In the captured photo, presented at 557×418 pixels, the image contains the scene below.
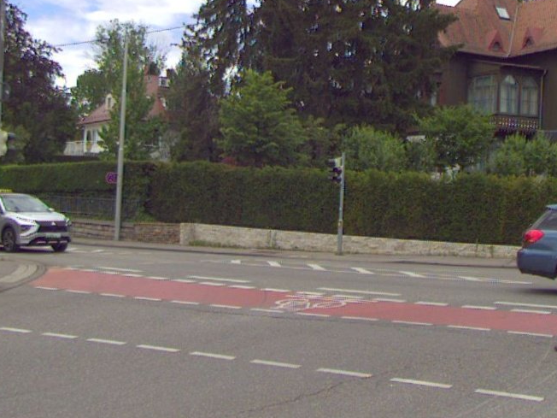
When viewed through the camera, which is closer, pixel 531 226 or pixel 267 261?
pixel 531 226

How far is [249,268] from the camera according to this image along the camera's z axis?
15.6 metres

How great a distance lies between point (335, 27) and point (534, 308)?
104 feet

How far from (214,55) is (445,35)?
15.9m

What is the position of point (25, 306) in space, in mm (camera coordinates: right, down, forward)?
(-3192, 1177, 10453)

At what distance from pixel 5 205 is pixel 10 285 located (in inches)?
477

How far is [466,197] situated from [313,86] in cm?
1487

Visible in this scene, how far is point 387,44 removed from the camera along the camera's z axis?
4245cm

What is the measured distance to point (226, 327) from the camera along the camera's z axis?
29.1 feet

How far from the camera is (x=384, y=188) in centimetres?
2992

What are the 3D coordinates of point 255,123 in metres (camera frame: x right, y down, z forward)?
(-0.98, -3.41, 34.79)

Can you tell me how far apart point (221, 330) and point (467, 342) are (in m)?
2.49

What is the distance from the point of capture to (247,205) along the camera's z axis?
107 ft

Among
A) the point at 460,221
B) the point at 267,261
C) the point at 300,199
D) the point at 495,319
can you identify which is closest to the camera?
the point at 495,319

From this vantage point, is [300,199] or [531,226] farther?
[300,199]

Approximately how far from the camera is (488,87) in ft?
176

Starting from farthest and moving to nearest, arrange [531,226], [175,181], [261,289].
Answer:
[175,181]
[531,226]
[261,289]

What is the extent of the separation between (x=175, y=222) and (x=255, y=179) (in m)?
3.66

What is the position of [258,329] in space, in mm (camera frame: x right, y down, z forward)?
(-224, 1219, 8908)

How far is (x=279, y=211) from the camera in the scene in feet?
104

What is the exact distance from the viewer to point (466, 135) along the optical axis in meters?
37.4

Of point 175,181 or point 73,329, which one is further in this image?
point 175,181

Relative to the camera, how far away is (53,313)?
985cm
